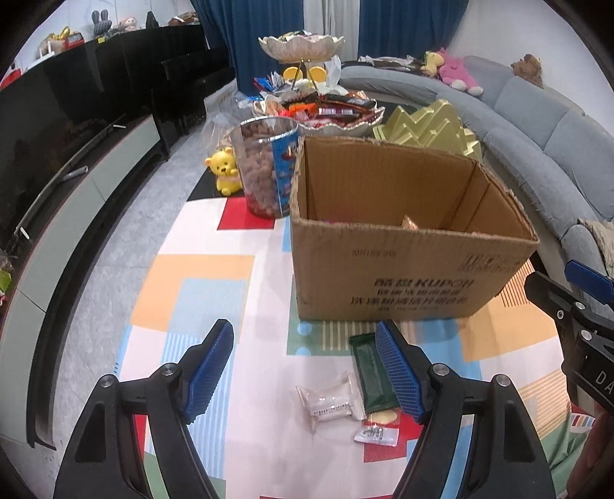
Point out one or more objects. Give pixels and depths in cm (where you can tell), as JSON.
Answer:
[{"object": "open cardboard box", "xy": [414, 280], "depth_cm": 18.7}, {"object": "yellow bear toy", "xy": [222, 169], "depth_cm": 37.9}, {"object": "clear white packet", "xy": [329, 400]}, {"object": "black TV cabinet", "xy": [76, 161]}, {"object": "small red-white packet", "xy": [377, 428], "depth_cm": 18.5}, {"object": "dark green bar", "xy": [369, 369], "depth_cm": 22.3}]

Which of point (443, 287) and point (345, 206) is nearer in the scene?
point (443, 287)

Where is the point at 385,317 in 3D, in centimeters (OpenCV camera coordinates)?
(9.2, 6.4, 25.2)

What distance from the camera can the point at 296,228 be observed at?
152mm

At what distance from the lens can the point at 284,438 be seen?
0.631ft

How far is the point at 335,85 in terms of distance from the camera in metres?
0.602

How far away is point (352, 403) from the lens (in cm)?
19.5

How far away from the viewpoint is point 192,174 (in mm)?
1239

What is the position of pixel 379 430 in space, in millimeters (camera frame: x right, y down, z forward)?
(75, 170, 183)

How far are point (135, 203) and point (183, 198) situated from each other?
379 mm

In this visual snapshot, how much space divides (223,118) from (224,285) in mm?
339

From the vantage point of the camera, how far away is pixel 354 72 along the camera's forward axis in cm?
135.1

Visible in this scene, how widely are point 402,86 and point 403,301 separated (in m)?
1.830

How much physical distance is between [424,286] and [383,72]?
1.915 metres

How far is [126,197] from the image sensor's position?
111.6 centimetres

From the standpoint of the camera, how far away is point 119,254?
89.8 cm

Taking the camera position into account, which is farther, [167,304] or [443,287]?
[167,304]

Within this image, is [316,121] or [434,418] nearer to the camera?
[434,418]
